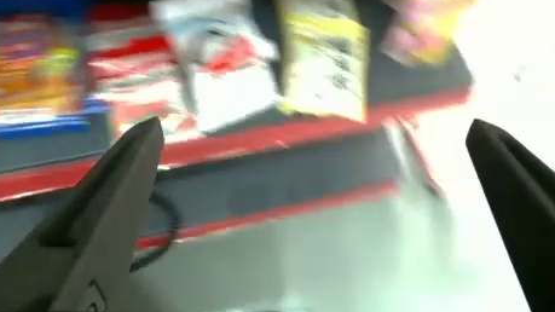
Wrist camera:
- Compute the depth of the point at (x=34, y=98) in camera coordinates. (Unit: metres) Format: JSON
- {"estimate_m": 0.571}
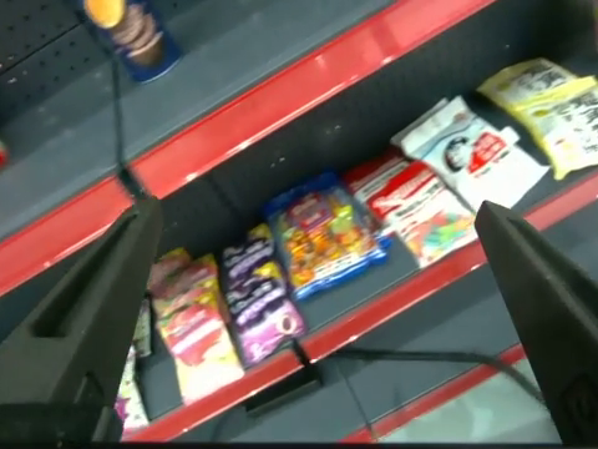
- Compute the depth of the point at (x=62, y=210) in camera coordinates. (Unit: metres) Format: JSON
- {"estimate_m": 0.365}
